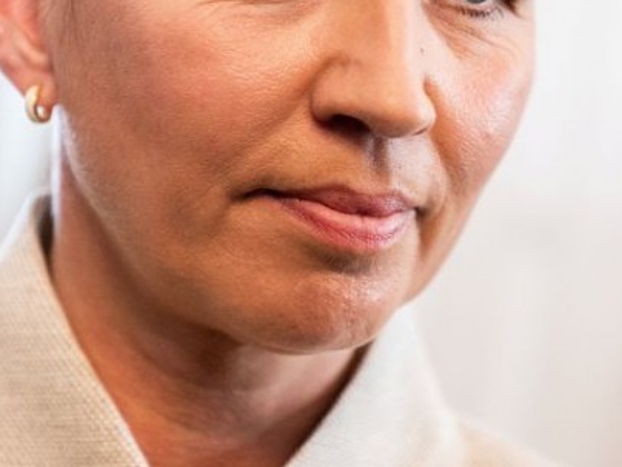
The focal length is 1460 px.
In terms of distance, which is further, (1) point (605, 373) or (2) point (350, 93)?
(1) point (605, 373)

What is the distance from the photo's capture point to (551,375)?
2.54 m

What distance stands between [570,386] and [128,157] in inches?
69.0

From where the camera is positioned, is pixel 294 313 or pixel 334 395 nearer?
pixel 294 313

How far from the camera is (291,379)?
3.28 ft

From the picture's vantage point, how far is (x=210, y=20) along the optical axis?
87 centimetres

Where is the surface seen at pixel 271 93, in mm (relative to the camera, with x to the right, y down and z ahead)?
(-23, -81, 847)

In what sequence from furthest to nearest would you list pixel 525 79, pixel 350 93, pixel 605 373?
pixel 605 373, pixel 525 79, pixel 350 93

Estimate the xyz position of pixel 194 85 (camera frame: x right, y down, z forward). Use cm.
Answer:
(-7, -9, 86)

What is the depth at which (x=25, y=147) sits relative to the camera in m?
2.69

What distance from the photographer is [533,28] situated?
3.32ft

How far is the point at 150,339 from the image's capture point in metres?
0.98

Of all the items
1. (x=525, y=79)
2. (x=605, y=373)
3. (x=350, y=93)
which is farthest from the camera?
(x=605, y=373)

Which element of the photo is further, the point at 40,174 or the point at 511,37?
the point at 40,174

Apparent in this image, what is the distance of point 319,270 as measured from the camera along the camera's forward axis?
2.82 feet

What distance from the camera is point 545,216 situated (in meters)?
2.53

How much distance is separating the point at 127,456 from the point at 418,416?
239mm

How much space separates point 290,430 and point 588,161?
157 centimetres

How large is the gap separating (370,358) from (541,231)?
1535 millimetres

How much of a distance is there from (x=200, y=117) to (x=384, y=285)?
0.15 meters

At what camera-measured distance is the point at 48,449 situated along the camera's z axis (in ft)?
3.08

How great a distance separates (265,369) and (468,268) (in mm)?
1581

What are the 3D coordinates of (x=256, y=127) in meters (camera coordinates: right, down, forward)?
(-0.03, -0.06, 0.85)
